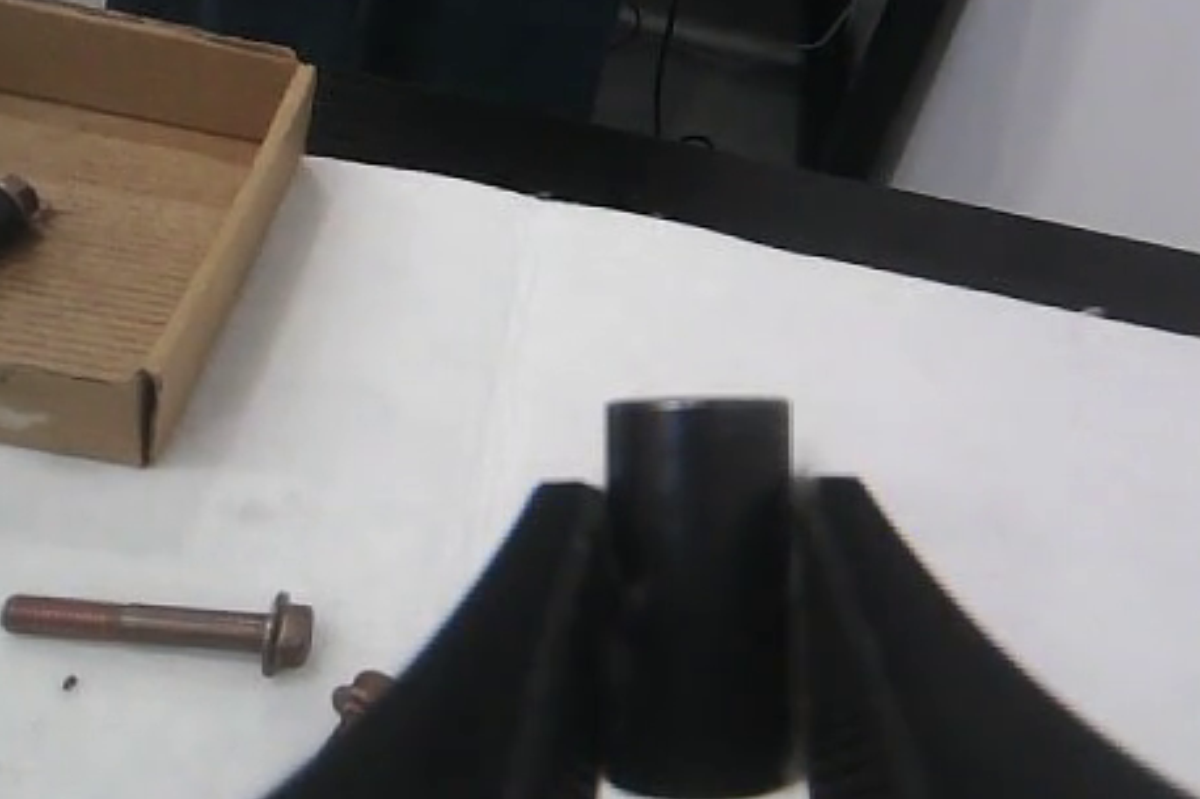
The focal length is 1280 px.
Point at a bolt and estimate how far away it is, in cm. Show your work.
Pixel: (273, 635)
Endpoints: (25, 636), (313, 633)
Size in pixels = √((313 - 25)² + (636 - 633)²) = 288 px
Actual size ≈ 7.0 cm
Distance = focal length · actual size / size in pixels = 1280 · 7.0 / 288 = 31.1 cm
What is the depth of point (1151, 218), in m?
0.848
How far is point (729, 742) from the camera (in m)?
0.105
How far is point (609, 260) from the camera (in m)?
0.473
